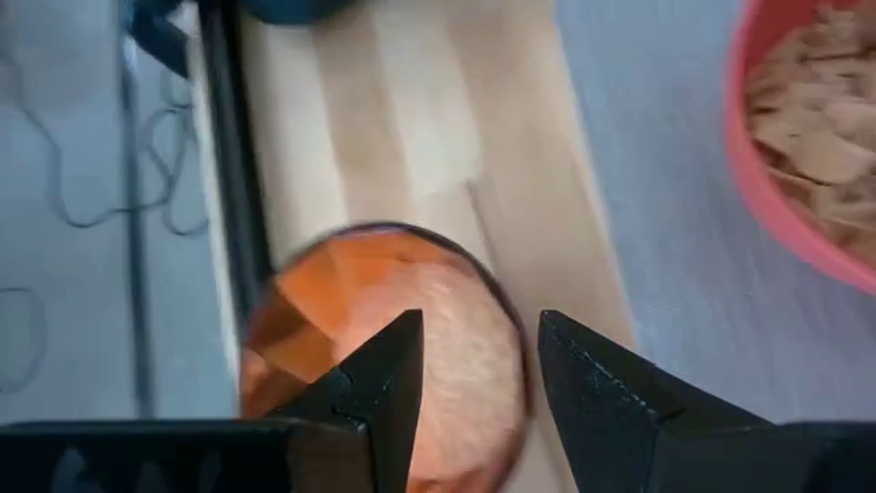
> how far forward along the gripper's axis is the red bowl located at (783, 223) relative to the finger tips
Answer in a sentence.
The approach-axis offset between the TCP and the red bowl located at (783, 223) is 3.8 cm.
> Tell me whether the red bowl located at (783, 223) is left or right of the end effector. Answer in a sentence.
With the gripper as reference, the red bowl located at (783, 223) sits to the right.
